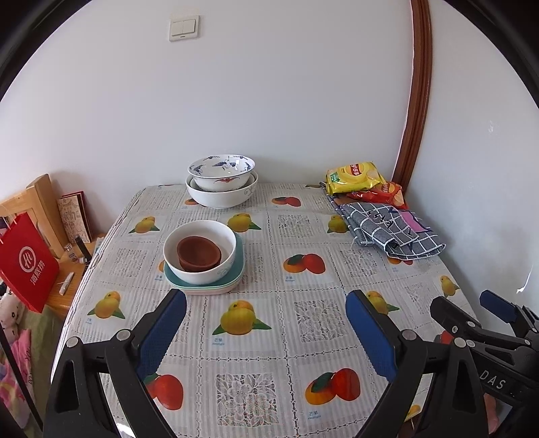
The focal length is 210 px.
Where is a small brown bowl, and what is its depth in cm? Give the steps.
Position in the image: (199, 254)
Edge pixels: (177, 254), (221, 254)
Apparent span = 221 − 177 = 44 px
Actual span ≈ 7.1 cm
Depth = focal length × actual span ÷ apparent span = 210 × 7.1 ÷ 44 = 33.9 cm
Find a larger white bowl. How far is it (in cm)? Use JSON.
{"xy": [216, 199], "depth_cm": 48.1}
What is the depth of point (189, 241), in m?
0.333
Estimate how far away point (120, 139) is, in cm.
51.6
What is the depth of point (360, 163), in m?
0.578
